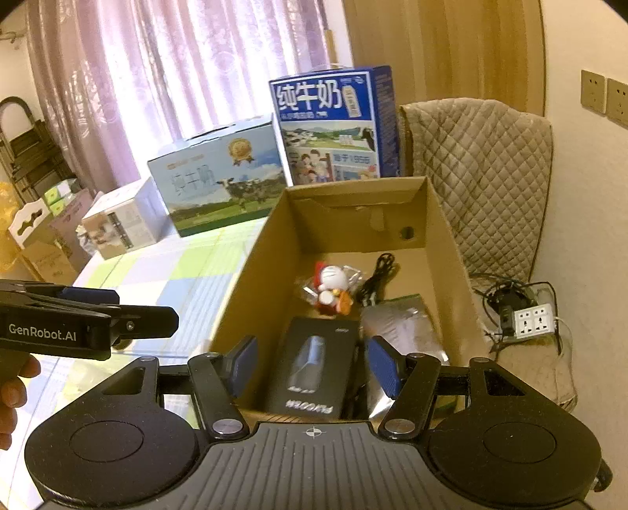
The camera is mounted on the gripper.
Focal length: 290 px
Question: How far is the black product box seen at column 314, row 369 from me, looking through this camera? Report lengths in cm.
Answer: I'd say 28.5 centimeters.

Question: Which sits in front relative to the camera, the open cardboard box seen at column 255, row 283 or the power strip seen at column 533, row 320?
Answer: The open cardboard box, it seems.

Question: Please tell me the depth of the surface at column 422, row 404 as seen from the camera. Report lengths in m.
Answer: About 0.065 meters from the camera.

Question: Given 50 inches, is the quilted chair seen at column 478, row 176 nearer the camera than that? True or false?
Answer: True

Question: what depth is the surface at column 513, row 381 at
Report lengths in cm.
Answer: Approximately 6.8 centimeters.

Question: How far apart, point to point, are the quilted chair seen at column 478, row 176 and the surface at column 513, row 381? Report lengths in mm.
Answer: It's about 650 millimeters.

